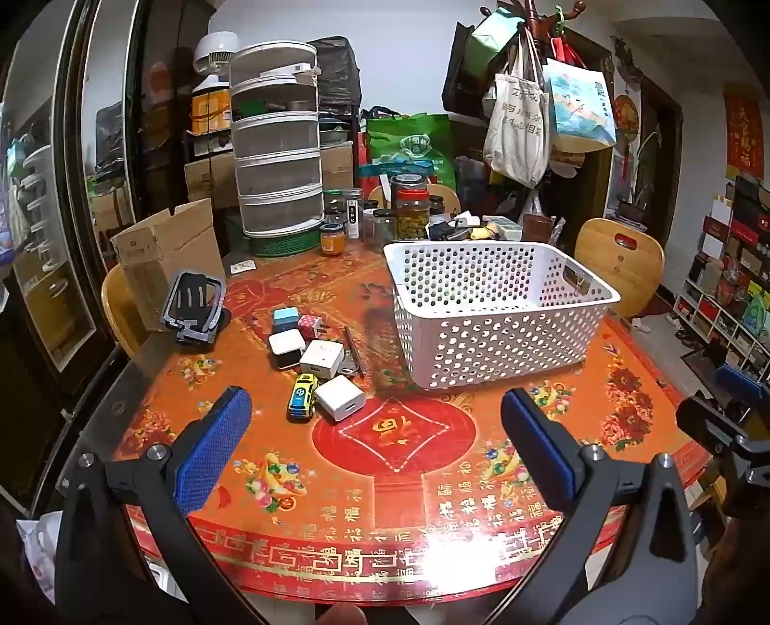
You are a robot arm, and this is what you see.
**Grasp planning: width of the white charger cube at (340,398)?**
Roughly 1.9 in.

**How far into the scene is the yellow toy car at (303,397), counting from the camera?**
Roughly 12.5 in.

**The red patterned table at (400,481) is how far from the white charger cube at (340,398)?**
About 4.5 in, straight-line.

